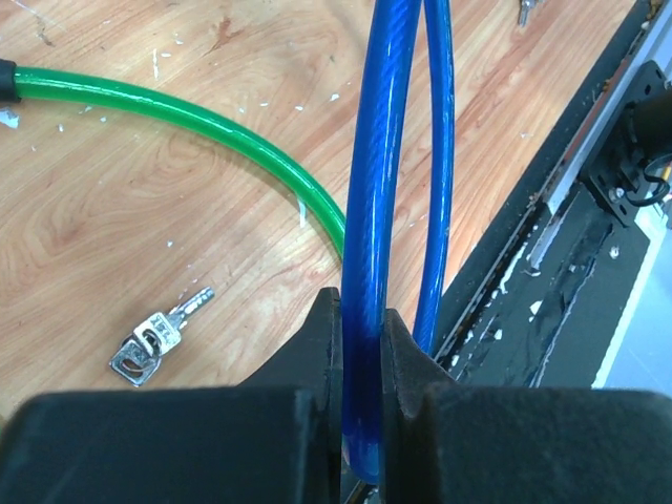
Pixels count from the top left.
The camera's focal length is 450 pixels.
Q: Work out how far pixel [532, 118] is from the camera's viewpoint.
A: Roughly 361 mm.
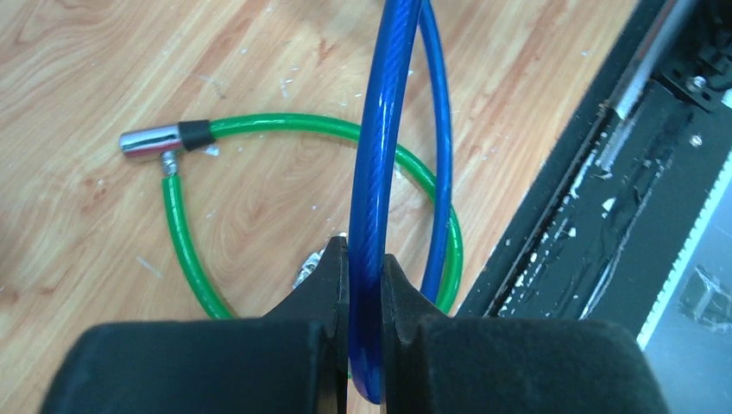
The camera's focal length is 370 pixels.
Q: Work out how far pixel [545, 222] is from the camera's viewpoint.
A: Roughly 316 mm.
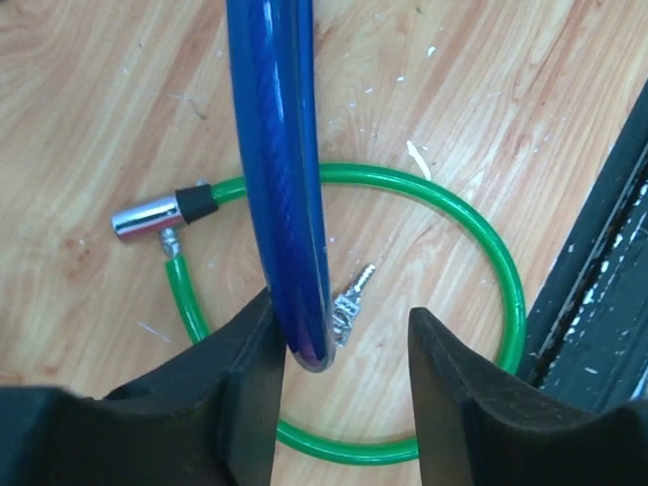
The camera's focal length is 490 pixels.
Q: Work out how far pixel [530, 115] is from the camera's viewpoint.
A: Roughly 309 mm.
